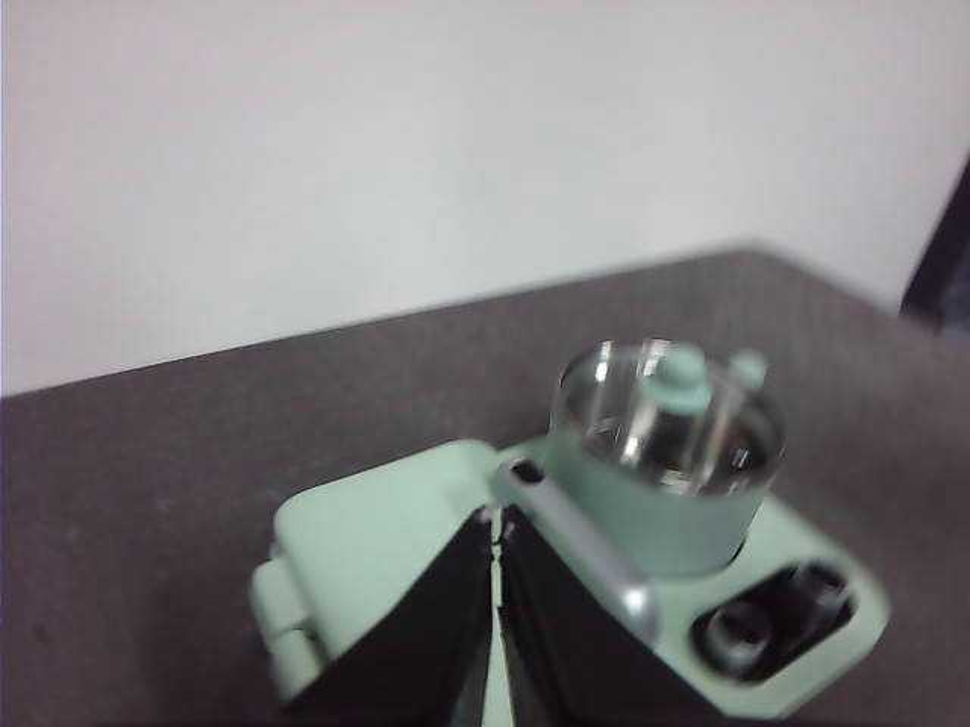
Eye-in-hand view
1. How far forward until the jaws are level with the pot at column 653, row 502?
25.8 cm
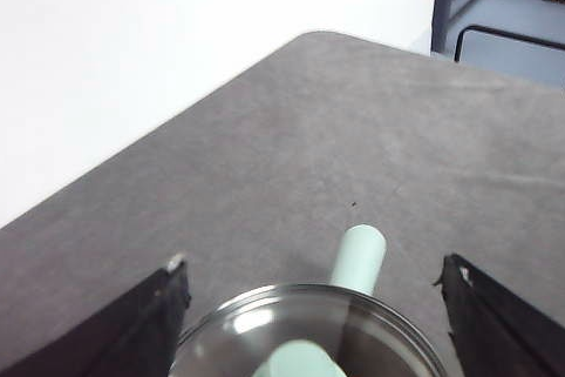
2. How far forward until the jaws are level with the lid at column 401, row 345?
12.0 cm
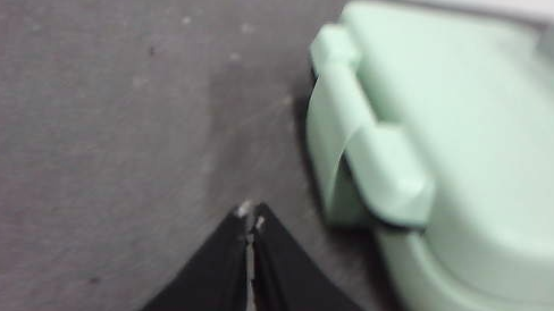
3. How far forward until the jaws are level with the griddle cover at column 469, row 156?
11.1 cm
